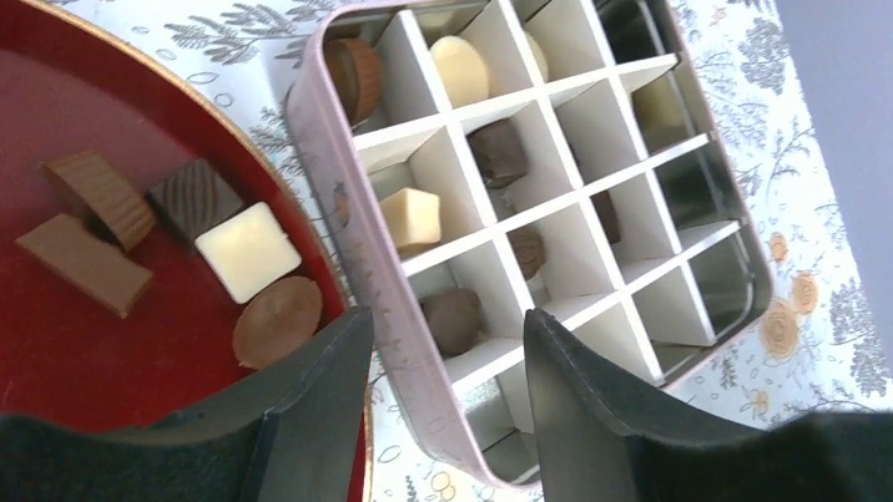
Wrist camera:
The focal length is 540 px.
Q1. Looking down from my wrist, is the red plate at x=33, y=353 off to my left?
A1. yes

